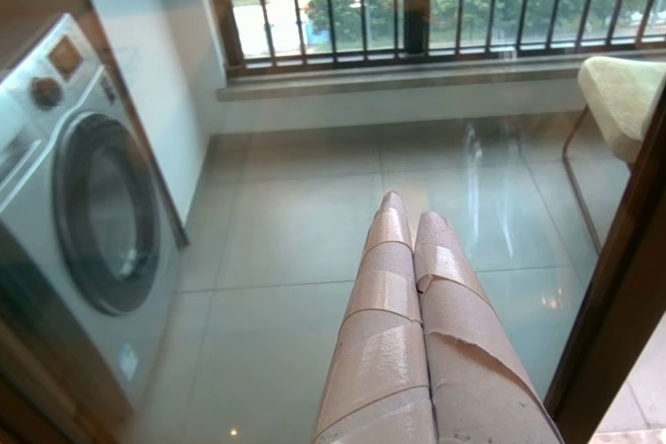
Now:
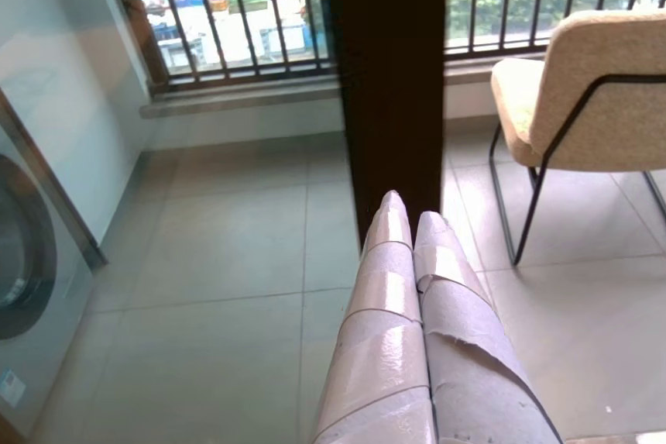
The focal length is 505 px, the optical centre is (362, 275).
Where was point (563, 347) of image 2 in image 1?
[654, 346]
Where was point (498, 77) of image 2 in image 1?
[590, 72]
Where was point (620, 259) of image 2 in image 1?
out of view
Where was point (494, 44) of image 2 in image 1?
[570, 37]
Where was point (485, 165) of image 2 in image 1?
[558, 161]
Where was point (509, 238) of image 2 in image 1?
[594, 233]
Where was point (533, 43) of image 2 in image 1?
[611, 37]
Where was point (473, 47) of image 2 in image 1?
[549, 39]
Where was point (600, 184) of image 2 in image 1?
out of view
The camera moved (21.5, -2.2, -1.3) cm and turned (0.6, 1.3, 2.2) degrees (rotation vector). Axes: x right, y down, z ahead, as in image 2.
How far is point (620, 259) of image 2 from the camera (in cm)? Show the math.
In image 1: out of view, so can't triangulate
Depth by eye ≈ 156.8 cm
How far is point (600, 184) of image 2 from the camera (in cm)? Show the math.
In image 1: out of view, so can't triangulate
Depth by eye ≈ 182.3 cm
